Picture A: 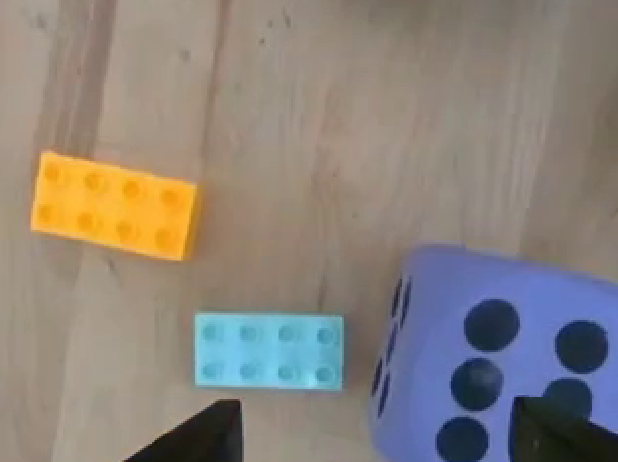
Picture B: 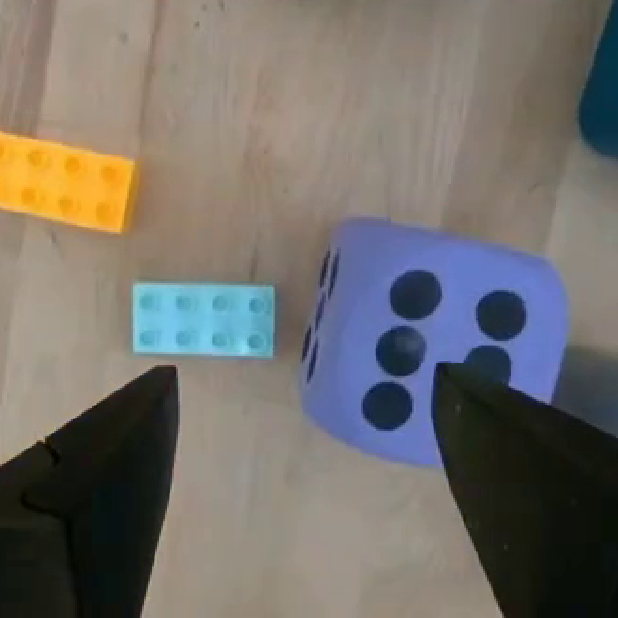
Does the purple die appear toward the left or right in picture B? Right
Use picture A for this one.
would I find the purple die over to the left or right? Right
